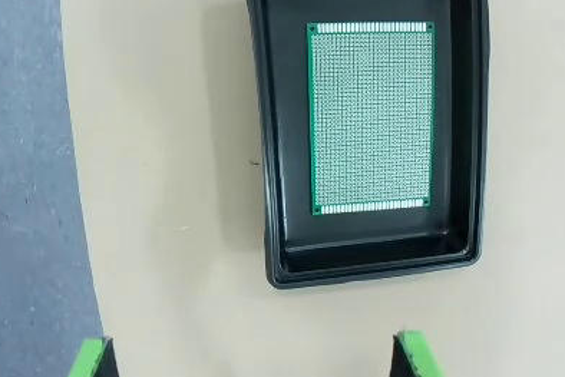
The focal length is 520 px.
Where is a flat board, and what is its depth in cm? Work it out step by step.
Pixel: (372, 118)
Edge pixels: (370, 22), (370, 210)
Span in pixels = 210 − 22 = 188 px
Physical span ≈ 11.9 cm
Depth = focal length × physical span ÷ span in pixels = 520 × 11.9 ÷ 188 = 32.9 cm
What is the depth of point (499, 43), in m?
0.301
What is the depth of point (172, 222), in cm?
33.0
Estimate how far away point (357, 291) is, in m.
0.351
